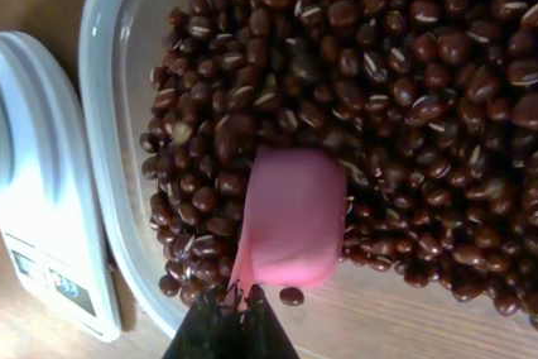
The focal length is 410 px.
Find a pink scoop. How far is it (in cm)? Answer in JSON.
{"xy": [288, 250], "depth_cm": 10.0}
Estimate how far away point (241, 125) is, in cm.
11.0
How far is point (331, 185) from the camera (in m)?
0.104
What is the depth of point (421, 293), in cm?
14.9
